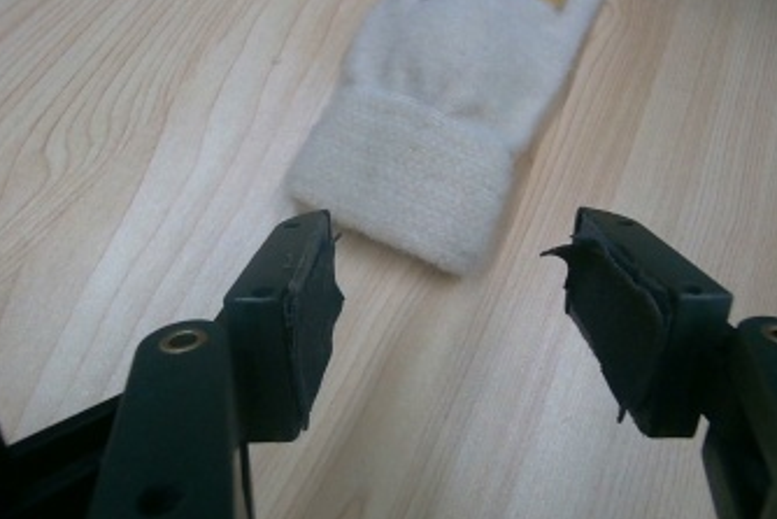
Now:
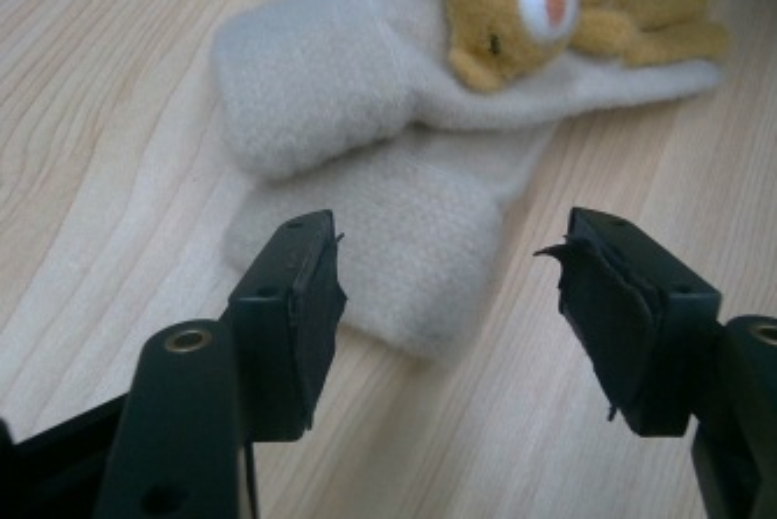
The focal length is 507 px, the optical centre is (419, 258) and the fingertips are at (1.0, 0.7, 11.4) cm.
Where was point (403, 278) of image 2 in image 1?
[436, 207]
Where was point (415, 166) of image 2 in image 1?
[441, 120]
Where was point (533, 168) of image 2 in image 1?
[536, 125]
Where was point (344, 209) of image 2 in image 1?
[385, 154]
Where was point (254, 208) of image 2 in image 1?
[311, 153]
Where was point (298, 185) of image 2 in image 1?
[345, 135]
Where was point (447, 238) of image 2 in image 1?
[470, 177]
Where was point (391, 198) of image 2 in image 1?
[424, 145]
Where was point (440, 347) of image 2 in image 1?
[467, 264]
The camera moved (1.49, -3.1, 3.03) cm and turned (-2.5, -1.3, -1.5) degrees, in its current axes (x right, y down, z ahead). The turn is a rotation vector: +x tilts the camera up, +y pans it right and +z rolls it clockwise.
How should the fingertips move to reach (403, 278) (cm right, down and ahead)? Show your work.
Same point in image 1: (436, 207)
Lens distortion: small
Without the rotation = (436, 207) rotated by (2.5, 1.3, 1.5) degrees = (449, 185)
Parallax in y = 185 − 278 = -93 px
Pixels from centre = 185 − 258 = -73 px
Depth = (focal length × move down − pixels from centre × move ahead) ÷ parallax = (507 × (-3.1) − (-73) × 3.03) ÷ (-93) = (-1571.7 − (-221.19)) ÷ (-93) = -1350.51 ÷ (-93) = 14.5 cm
Right of the camera = (x − centre x) × depth ÷ focal length = (403 − 419) × 14.5 ÷ 507 = -0.5 cm
Down from the camera = (y − centre y) × depth ÷ focal length = (278 − 258) × 14.5 ÷ 507 = 0.6 cm
From the fingertips = (right, down, depth) − fingertips = (-0.5, 0.6, 14.5) − (1.0, 0.7, 11.4) = (-1.5, -0.1, 3.1) cm
Between the fingers? no
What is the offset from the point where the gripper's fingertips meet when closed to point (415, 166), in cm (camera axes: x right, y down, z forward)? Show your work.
Same point in image 1: (441, 120)
Lens distortion: small
Without the rotation = (441, 120) rotated by (2.5, 1.3, 1.5) degrees = (457, 97)
Parallax in y = 97 − 166 = -69 px
Pixels from centre = 97 − 258 = -161 px
Depth = (focal length × move down − pixels from centre × move ahead) ÷ parallax = (507 × (-3.1) − (-161) × 3.03) ÷ (-69) = (-1571.7 − (-487.83)) ÷ (-69) = -1083.87 ÷ (-69) = 15.7 cm
Right of the camera = (x − centre x) × depth ÷ focal length = (415 − 419) × 15.7 ÷ 507 = -0.1 cm
Down from the camera = (y − centre y) × depth ÷ focal length = (166 − 258) × 15.7 ÷ 507 = -2.8 cm
From the fingertips = (right, down, depth) − fingertips = (-0.1, -2.8, 15.7) − (1.0, 0.7, 11.4) = (-1.1, -3.5, 4.3) cm
Between the fingers? no
